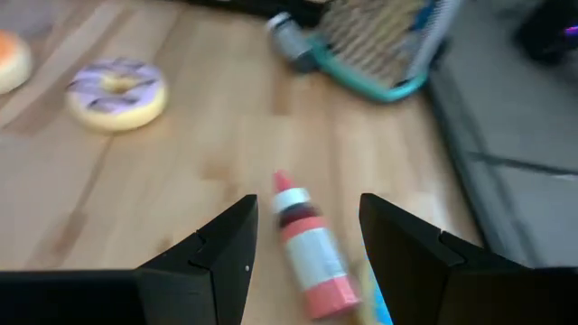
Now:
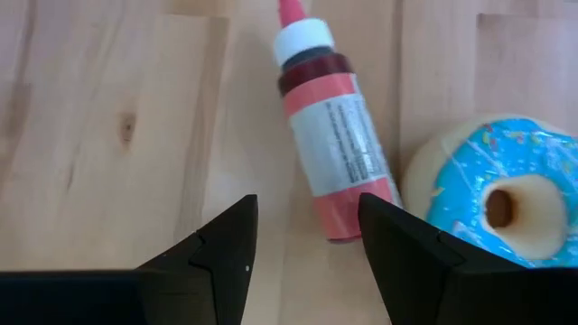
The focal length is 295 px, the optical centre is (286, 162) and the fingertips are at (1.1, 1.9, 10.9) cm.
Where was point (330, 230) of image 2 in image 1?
[313, 312]
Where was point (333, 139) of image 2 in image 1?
[314, 251]
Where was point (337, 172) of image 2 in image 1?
[319, 271]
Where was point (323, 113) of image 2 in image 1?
[307, 237]
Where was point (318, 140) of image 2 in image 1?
[304, 253]
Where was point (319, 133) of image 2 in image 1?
[305, 249]
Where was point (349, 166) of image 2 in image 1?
[325, 267]
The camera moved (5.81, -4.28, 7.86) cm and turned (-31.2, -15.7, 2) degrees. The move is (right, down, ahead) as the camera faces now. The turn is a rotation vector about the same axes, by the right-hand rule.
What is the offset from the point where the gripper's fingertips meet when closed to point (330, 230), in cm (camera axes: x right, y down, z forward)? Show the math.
Same point in image 1: (313, 312)
Lens distortion: small
With the camera's turn undone = (313, 312) rotated by (31.2, 15.7, -2) degrees = (395, 140)
Parallax in y = 140 - 230 = -90 px
Pixels from centre = 140 - 162 = -22 px
Depth = (focal length * move down - pixels from centre * move ahead) / parallax = (295 * (-4.28) - (-22) * 7.86) / (-90) = (-1262.6 - (-172.92)) / (-90) = -1089.68 / (-90) = 12.1 cm
Right of the camera = (x - centre x) * depth / focal length = (330 - 286) * 12.1 / 295 = 1.8 cm
Down from the camera = (y - centre y) * depth / focal length = (230 - 162) * 12.1 / 295 = 2.8 cm
From the fingertips = (right, down, depth) - fingertips = (1.8, 2.8, 12.1) - (1.1, 1.9, 10.9) = (0.7, 0.9, 1.2) cm
Would the fingertips close on that exact spot? maybe
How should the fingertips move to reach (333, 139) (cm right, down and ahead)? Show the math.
Same point in image 1: (314, 251)
Lens distortion: small
With the camera's turn undone = (314, 251) rotated by (31.2, 15.7, -2) degrees = (402, 83)
Parallax in x = 402 - 333 = 69 px
Pixels from centre = 402 - 286 = 116 px
Depth = (focal length * move right - pixels from centre * move ahead) / parallax = (295 * 5.81 - 116 * 7.86) / 69 = (1713.95 - 911.76) / 69 = 802.19 / 69 = 11.6 cm
Right of the camera = (x - centre x) * depth / focal length = (333 - 286) * 11.6 / 295 = 1.8 cm
Down from the camera = (y - centre y) * depth / focal length = (139 - 162) * 11.6 / 295 = -0.9 cm
From the fingertips = (right, down, depth) - fingertips = (1.8, -0.9, 11.6) - (1.1, 1.9, 10.9) = (0.7, -2.8, 0.7) cm
Would the fingertips close on that exact spot? no
